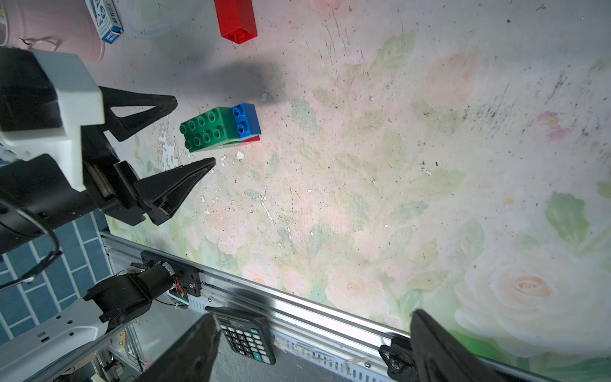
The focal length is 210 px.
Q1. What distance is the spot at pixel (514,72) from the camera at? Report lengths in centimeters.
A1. It's about 19.5 cm away.

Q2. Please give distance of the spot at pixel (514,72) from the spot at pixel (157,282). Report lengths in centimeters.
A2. roughly 66.1 cm

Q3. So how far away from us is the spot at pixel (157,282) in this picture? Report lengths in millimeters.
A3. Around 478 mm.

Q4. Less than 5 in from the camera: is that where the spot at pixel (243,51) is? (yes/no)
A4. No

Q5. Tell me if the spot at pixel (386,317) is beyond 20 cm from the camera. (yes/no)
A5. Yes

